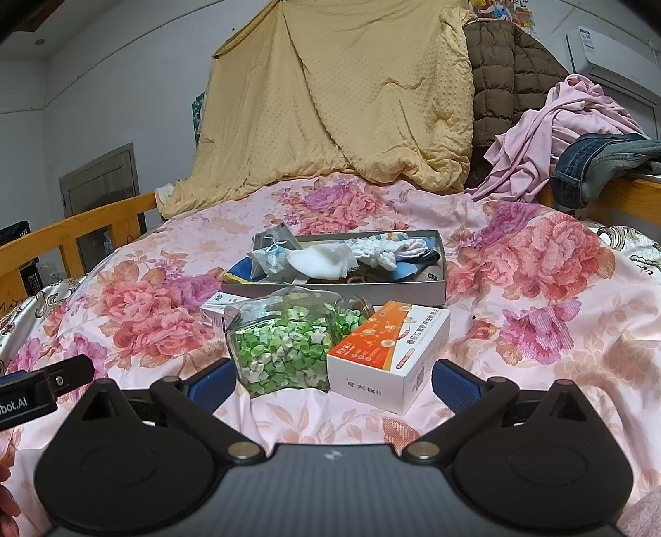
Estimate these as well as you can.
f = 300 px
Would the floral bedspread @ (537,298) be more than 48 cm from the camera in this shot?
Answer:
no
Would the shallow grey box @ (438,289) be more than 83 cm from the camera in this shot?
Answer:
no
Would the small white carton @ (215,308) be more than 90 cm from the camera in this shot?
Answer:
no
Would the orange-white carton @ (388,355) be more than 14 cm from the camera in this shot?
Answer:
yes
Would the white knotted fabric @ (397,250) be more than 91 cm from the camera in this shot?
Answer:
no
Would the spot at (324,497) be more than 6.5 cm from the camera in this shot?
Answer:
no
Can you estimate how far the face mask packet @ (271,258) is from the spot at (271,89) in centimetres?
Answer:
93 cm
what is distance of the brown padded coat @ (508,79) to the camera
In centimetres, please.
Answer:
63 cm
